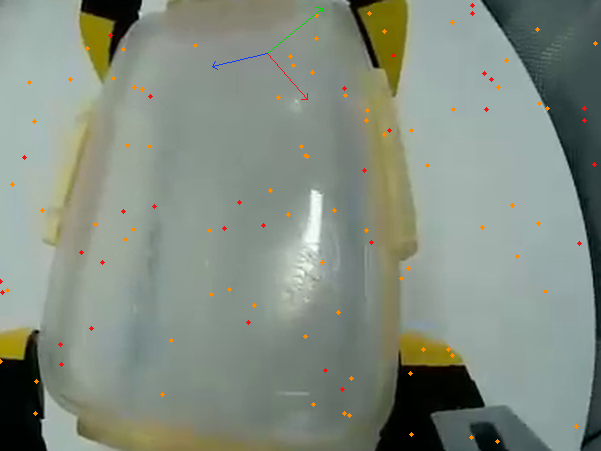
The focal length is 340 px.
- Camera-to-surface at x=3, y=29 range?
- 271 mm.
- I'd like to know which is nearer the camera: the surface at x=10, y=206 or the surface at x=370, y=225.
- The surface at x=370, y=225.
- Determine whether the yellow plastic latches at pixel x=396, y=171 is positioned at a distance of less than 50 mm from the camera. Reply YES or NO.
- NO.
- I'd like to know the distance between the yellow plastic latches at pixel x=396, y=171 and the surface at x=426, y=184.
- 81 mm.
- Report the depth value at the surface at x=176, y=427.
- 72 mm.
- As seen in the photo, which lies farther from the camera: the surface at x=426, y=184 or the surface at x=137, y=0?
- The surface at x=426, y=184.
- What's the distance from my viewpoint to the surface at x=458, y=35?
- 204 mm.
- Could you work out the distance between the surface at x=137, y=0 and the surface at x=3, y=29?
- 402 mm.
